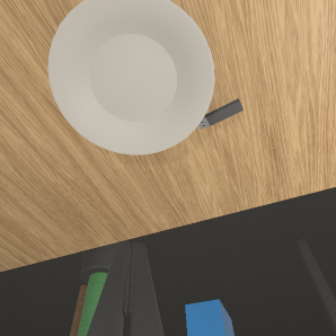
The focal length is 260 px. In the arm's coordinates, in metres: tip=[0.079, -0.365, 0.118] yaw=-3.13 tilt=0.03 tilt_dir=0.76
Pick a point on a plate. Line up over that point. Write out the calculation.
Plate: pixel (131, 71)
Going straight down, the gripper lands at: (147, 71)
Gap right in the picture ~ -0.016 m
Gap up in the picture ~ -0.001 m
Picture right, in the arm's axes = (cos(yaw), sin(yaw)) = (cos(-3.13), sin(-3.13)) = (-1.000, -0.012)
Picture up, in the arm's axes = (-sin(yaw), cos(yaw)) = (0.012, -1.000)
Move = gap right * picture right + gap up * picture up = -0.016 * (-1.000, -0.012) + (-0.001) * (0.012, -1.000) = (0.016, 0.001) m
Target = tip + move = (0.079, -0.365) + (0.016, 0.001) = (0.095, -0.364) m
Length of the move = sqrt(0.016**2 + 0.001**2) = 0.016 m
Lined up already (within 0.02 m)? 0.016 < 0.02, so yes
